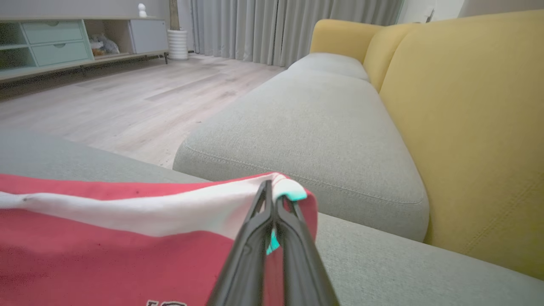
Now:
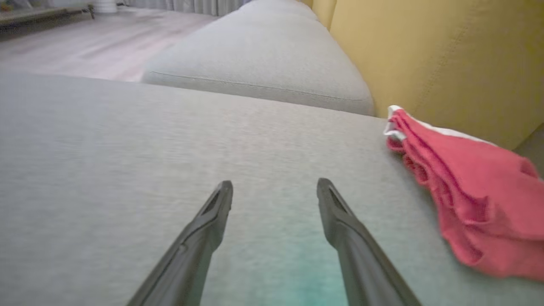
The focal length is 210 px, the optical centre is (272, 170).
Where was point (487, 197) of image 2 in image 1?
out of view
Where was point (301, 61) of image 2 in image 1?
[343, 146]
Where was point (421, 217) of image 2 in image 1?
out of view
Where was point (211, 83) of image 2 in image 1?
[241, 166]
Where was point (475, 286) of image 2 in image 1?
out of view
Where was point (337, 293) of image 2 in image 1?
out of view
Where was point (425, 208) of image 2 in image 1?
out of view
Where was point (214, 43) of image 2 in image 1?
[254, 117]
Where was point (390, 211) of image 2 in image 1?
out of view
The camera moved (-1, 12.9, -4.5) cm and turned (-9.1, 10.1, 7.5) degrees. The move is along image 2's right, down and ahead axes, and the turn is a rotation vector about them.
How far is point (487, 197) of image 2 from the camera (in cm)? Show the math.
Same point in image 1: out of view, so can't triangulate
Estimated depth ≈ 13.1 cm
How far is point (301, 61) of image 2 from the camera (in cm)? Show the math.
Same point in image 1: (343, 146)
Lens distortion: small
Without the rotation = (343, 146) rotated by (9.1, -10.1, -7.5) degrees = (300, 106)
Shift in y = 106 − 61 = 45 px
Pixels from centre = 106 − 170 = -64 px
Depth = (focal length × move down − pixels from centre × move ahead) ÷ shift = (210 × 12.9 − (-64) × (-4.5)) ÷ 45 = (2709 − 288) ÷ 45 = 2421 ÷ 45 = 53.8 cm
